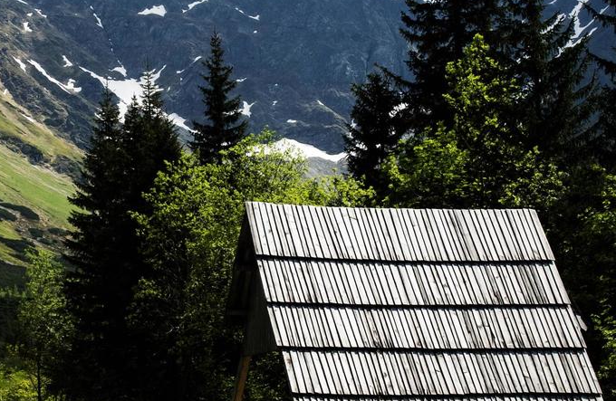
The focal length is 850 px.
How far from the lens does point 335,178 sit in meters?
38.7

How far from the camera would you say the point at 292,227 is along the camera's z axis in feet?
47.6

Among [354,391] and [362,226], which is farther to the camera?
[362,226]

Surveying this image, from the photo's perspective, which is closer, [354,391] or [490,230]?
[354,391]

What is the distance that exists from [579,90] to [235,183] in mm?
14924

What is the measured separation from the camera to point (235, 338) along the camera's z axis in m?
35.3

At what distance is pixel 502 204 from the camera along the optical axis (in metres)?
32.2

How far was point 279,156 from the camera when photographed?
38.6 meters

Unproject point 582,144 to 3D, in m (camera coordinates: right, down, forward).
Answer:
(11.80, -2.36, 39.98)

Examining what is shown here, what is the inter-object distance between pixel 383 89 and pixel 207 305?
1490 centimetres

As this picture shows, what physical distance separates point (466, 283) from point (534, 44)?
25752 millimetres

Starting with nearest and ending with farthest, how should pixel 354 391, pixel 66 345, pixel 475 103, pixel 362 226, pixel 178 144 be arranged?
pixel 354 391 → pixel 362 226 → pixel 475 103 → pixel 178 144 → pixel 66 345

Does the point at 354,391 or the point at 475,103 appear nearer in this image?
the point at 354,391

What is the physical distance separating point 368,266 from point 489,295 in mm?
2065

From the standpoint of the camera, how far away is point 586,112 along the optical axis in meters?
38.8

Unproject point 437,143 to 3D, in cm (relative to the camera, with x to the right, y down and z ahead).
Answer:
(466, -207, 3299)

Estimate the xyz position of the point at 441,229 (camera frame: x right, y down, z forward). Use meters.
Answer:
(2.32, 0.54, 15.72)

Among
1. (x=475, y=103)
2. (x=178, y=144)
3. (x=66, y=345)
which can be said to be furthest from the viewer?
(x=66, y=345)

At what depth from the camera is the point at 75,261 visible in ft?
145

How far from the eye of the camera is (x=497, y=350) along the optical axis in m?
13.9

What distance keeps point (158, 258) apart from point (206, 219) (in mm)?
4507

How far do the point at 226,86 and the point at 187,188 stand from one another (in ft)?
40.0

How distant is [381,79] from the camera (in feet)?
144
